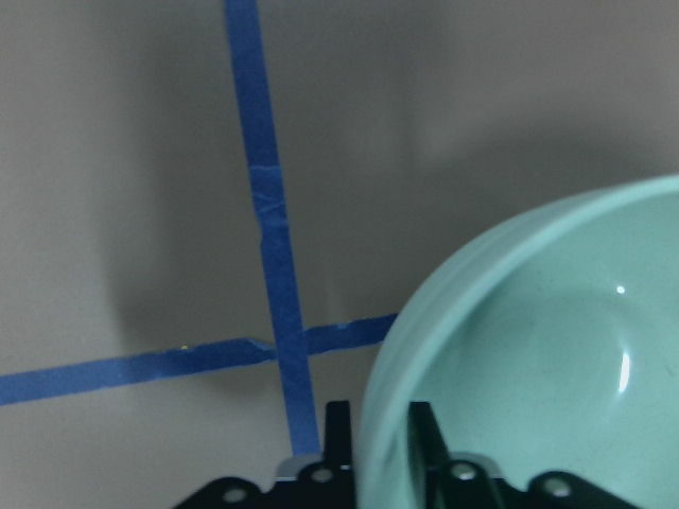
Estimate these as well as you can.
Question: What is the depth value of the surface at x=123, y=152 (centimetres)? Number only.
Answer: 14.9

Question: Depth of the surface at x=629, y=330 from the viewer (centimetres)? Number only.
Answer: 16.9

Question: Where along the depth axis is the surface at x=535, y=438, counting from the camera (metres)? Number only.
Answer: 0.174

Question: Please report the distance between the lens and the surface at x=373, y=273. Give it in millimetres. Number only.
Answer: 166

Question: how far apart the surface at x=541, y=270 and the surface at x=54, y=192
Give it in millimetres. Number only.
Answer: 152

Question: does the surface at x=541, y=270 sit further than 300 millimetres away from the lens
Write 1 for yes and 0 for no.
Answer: 0

